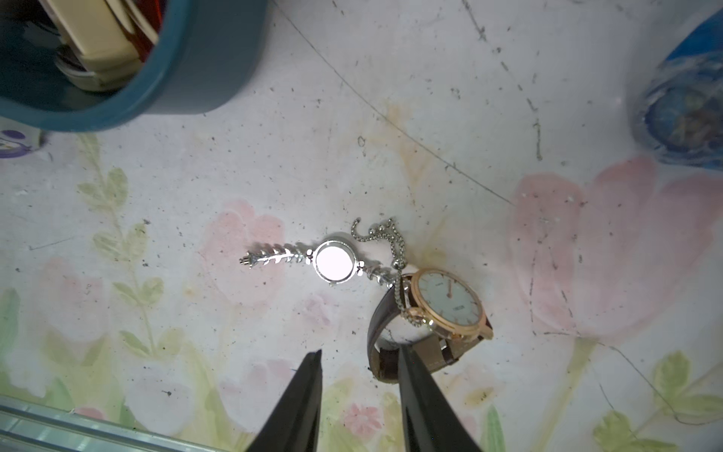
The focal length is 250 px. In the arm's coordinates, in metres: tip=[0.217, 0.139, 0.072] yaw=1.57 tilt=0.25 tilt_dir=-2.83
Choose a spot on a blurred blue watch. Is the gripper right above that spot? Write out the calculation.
Blurred blue watch: at (335, 261)
Going straight down, the gripper lands at: (367, 285)
Error right in the picture ~ -0.018 m
Error up in the picture ~ 0.016 m
Picture right, in the arm's axes = (cos(yaw), sin(yaw)) = (cos(1.57), sin(1.57)) = (0.001, 1.000)
Picture up, in the arm's axes = (-sin(yaw), cos(yaw)) = (-1.000, 0.001)
Move = error right * picture right + error up * picture up = -0.018 * (0.001, 1.000) + 0.016 * (-1.000, 0.001) = (-0.016, -0.018) m
Goal = tip + move = (0.217, 0.139) + (-0.016, -0.018) = (0.201, 0.121) m
Distance to move = sqrt((-0.016)**2 + (-0.018)**2) = 0.024 m
Lined up (within 0.02 m)? 0.024 >= 0.02, so no
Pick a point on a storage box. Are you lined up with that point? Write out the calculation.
Storage box: at (202, 67)
Going straight down, the gripper lands at: (367, 285)
Error right in the picture ~ -0.057 m
Error up in the picture ~ 0.100 m
Picture right, in the arm's axes = (cos(yaw), sin(yaw)) = (cos(1.57), sin(1.57)) = (0.001, 1.000)
Picture up, in the arm's axes = (-sin(yaw), cos(yaw)) = (-1.000, 0.001)
Move = error right * picture right + error up * picture up = -0.057 * (0.001, 1.000) + 0.100 * (-1.000, 0.001) = (-0.100, -0.057) m
Goal = tip + move = (0.217, 0.139) + (-0.100, -0.057) = (0.117, 0.082) m
Distance to move = sqrt((-0.100)**2 + (-0.057)**2) = 0.115 m
Lined up (within 0.02 m)? 0.115 >= 0.02, so no
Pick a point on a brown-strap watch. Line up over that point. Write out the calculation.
Brown-strap watch: at (447, 303)
Going straight down, the gripper lands at: (367, 285)
Error right in the picture ~ 0.041 m
Error up in the picture ~ 0.005 m, after correcting for the viewing angle (in raw pixels, the point is below the landing spot)
Picture right, in the arm's axes = (cos(yaw), sin(yaw)) = (cos(1.57), sin(1.57)) = (0.001, 1.000)
Picture up, in the arm's axes = (-sin(yaw), cos(yaw)) = (-1.000, 0.001)
Move = error right * picture right + error up * picture up = 0.041 * (0.001, 1.000) + 0.005 * (-1.000, 0.001) = (-0.005, 0.041) m
Goal = tip + move = (0.217, 0.139) + (-0.005, 0.041) = (0.212, 0.180) m
Distance to move = sqrt((-0.005)**2 + 0.041**2) = 0.041 m
Lined up before moving (within 0.02 m)? 0.041 >= 0.02, so no
